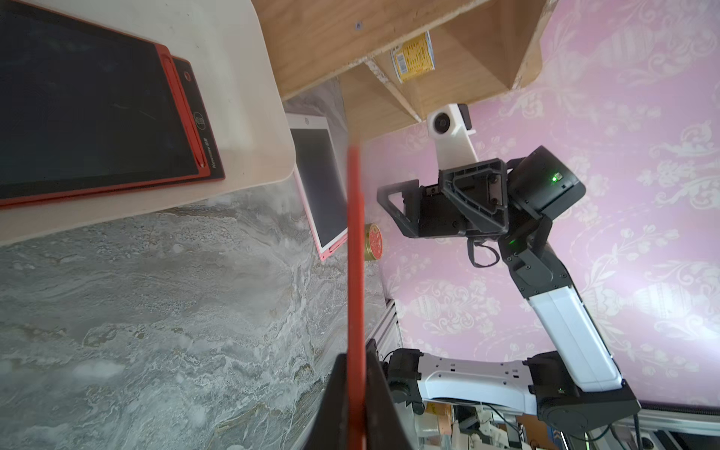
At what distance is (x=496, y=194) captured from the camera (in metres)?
0.236

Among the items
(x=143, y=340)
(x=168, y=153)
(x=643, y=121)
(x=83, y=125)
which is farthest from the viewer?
(x=643, y=121)

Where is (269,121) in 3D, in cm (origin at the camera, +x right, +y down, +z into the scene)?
(-13.0, -13.9, 37.6)

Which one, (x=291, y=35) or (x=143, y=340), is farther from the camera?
(x=291, y=35)

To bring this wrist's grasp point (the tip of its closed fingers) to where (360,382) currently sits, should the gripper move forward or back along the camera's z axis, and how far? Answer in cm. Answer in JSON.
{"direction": "back", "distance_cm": 2.2}

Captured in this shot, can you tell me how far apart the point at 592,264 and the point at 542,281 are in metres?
0.495

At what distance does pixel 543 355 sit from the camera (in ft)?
1.457

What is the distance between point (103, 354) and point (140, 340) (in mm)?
26

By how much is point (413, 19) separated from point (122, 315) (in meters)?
0.411

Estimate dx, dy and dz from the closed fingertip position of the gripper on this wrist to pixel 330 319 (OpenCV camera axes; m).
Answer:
(-0.055, 0.139, 0.428)

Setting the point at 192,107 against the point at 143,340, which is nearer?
the point at 143,340

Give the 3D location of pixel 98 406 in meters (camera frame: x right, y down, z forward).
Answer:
(-0.215, 0.144, 0.209)

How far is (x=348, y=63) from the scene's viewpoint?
1.074ft

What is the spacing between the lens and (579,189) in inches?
11.18

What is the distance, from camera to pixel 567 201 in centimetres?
29.4

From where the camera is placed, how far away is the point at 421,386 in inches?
19.05

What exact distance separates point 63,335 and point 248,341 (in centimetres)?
18.1

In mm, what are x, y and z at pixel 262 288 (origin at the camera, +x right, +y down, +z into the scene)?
(-142, 94, 377)

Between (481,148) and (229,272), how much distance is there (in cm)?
68.1

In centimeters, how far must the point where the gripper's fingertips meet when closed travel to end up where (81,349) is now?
25.4

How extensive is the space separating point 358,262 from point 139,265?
273 mm

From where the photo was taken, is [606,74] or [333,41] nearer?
[333,41]

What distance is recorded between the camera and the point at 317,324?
0.480 metres

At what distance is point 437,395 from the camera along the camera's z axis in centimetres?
47.6

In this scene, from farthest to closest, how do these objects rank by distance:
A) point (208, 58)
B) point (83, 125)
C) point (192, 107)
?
point (208, 58), point (192, 107), point (83, 125)

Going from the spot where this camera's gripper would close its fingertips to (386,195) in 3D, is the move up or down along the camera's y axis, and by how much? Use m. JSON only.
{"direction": "up", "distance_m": 0.076}

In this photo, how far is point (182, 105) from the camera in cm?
29.9
